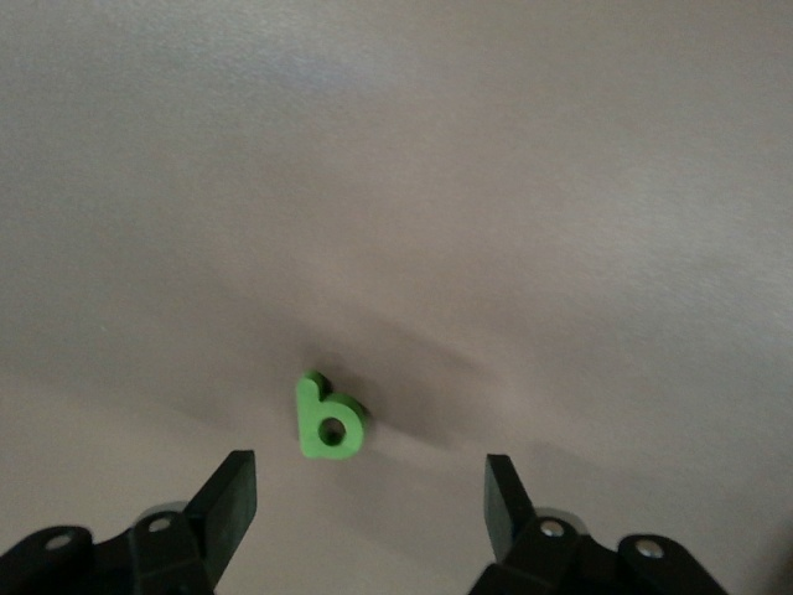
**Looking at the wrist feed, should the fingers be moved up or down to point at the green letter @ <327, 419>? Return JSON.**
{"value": "up"}

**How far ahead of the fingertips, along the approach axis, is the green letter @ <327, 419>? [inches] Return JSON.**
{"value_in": 0.7}

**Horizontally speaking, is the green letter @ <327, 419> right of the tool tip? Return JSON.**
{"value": false}

